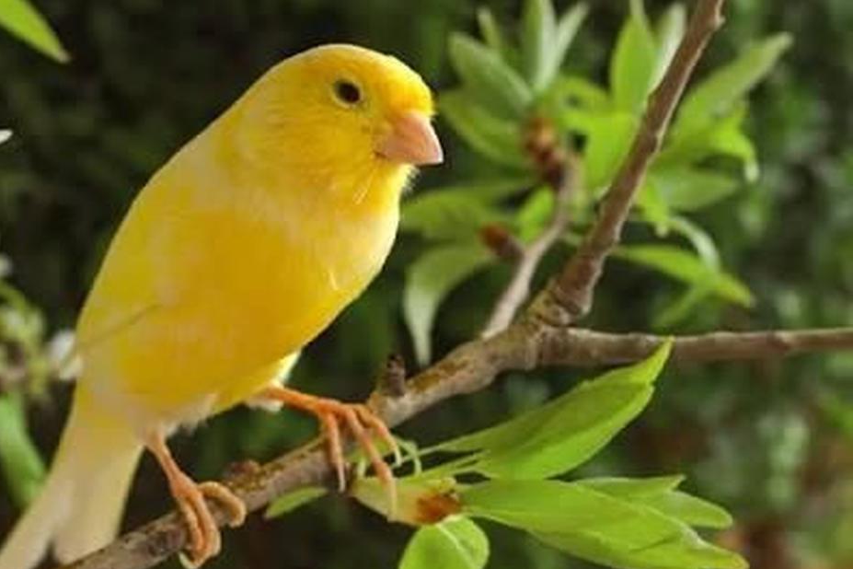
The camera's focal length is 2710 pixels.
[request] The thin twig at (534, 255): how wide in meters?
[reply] It measures about 0.003 metres.
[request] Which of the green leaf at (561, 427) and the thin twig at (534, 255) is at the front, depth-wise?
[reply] The green leaf sits closer.
